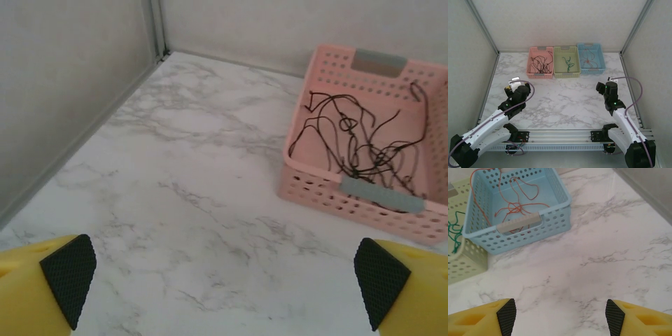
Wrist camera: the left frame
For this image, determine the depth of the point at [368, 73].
18.1 inches
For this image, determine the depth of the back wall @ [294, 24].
19.8 inches
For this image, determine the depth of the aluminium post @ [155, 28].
23.3 inches
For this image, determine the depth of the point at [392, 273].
3.0 inches
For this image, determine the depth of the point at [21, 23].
13.4 inches
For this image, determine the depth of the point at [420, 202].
10.3 inches
